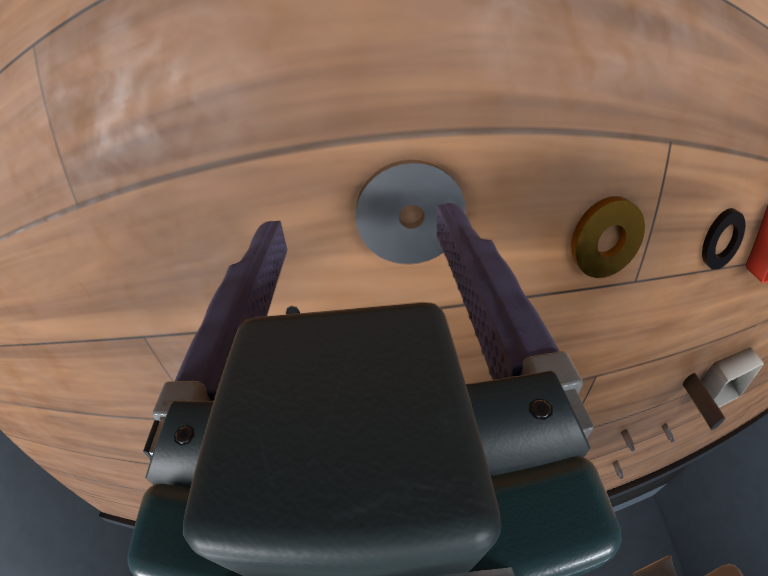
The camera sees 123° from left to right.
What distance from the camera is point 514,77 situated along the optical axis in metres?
0.171

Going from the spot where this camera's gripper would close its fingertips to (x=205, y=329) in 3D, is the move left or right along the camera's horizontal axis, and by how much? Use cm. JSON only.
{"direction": "left", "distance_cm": 4.3}

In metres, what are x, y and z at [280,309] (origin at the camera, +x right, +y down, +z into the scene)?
(-0.077, 0.016, 0.258)

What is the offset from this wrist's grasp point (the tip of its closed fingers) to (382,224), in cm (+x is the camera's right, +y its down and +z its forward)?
(1.0, -1.0, 4.9)

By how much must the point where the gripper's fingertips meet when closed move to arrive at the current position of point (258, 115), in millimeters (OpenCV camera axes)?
(-59, -69, 11)

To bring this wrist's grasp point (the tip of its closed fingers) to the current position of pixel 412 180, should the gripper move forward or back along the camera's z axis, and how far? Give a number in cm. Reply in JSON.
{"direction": "forward", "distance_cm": 3.3}

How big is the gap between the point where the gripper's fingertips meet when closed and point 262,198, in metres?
0.080

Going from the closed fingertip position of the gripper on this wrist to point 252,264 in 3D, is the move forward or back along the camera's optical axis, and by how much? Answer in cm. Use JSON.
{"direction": "back", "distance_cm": 3.9}

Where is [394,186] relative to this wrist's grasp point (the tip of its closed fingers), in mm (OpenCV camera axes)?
(17, -30, 35)

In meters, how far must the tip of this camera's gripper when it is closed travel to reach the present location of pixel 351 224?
0.058

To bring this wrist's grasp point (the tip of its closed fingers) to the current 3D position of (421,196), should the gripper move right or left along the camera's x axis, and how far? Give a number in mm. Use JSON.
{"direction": "right", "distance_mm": 34}

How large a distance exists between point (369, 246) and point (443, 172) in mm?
65

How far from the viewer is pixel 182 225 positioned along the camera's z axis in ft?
0.694

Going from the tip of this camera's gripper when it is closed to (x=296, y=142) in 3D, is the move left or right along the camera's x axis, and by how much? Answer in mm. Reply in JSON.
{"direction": "left", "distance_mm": 39}

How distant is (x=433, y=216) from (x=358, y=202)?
46 mm

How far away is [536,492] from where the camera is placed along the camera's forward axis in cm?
4.5

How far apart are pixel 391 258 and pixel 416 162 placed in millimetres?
64

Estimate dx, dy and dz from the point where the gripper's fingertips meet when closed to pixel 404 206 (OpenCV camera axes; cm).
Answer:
(2.4, -2.0, 4.3)

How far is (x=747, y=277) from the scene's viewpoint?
0.918 feet

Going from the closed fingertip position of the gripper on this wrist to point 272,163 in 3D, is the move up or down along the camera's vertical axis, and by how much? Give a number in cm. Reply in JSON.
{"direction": "up", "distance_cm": 4.5}
